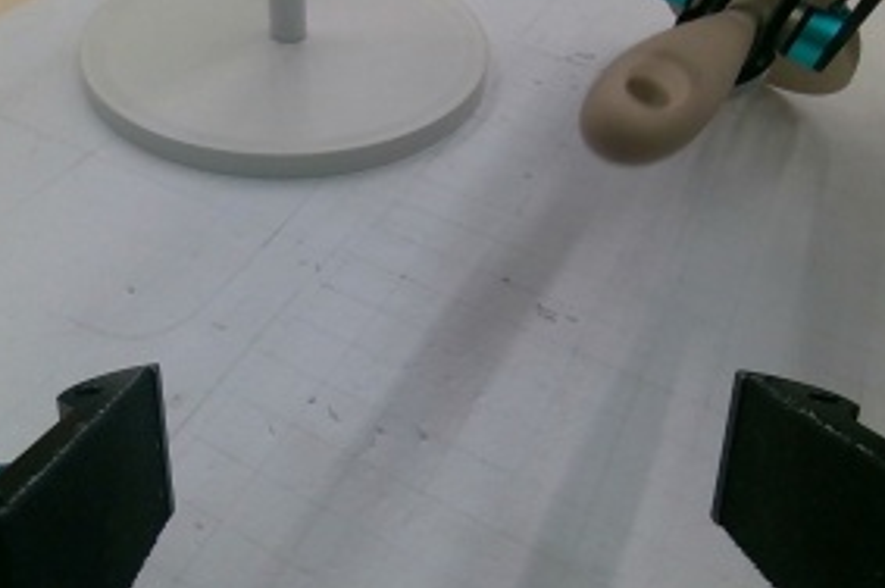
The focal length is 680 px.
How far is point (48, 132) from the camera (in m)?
0.31
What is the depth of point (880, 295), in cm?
27.4
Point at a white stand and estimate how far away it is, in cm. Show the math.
Location: (286, 89)
Opposite edges: (89, 84), (483, 84)
Apparent size = 483 - 89 = 394 px
Actual size ≈ 18.9 cm
Distance = focal length * actual size / apparent size = 680 * 18.9 / 394 = 32.6 cm
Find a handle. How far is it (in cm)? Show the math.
Location: (658, 95)
Opposite edges: (646, 43), (702, 126)
Apparent size = sqrt((702 - 646)^2 + (126 - 43)^2) = 100 px
Actual size ≈ 2.5 cm
Distance = focal length * actual size / apparent size = 680 * 2.5 / 100 = 17.0 cm
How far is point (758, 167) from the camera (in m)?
0.32
